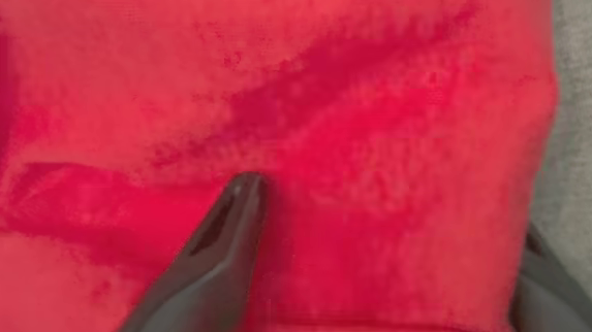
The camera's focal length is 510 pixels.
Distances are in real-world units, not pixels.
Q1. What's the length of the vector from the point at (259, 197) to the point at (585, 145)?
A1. approx 0.062 m

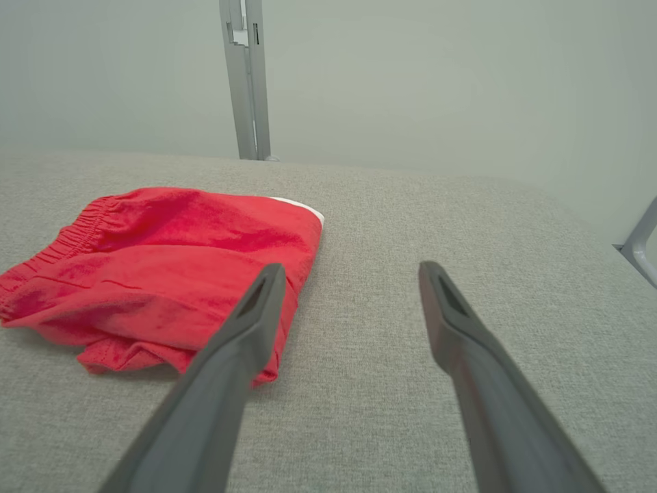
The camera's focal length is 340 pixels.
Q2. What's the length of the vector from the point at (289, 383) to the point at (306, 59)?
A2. approx 0.601 m

